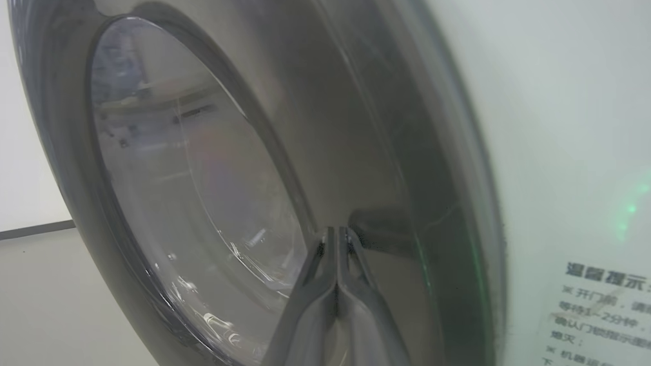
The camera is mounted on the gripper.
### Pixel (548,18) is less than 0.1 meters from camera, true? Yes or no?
Yes.

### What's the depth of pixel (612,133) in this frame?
0.070 meters.

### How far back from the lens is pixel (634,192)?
0.071 meters.

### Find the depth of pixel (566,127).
0.075 meters.

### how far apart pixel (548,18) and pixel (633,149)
0.036 meters.

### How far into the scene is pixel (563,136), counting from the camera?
0.076 meters.

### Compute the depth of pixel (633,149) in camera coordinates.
0.069 meters.

